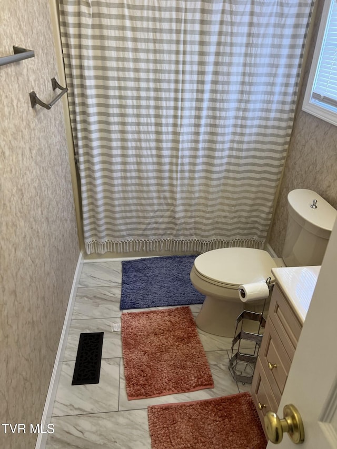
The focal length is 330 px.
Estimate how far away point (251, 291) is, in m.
1.52
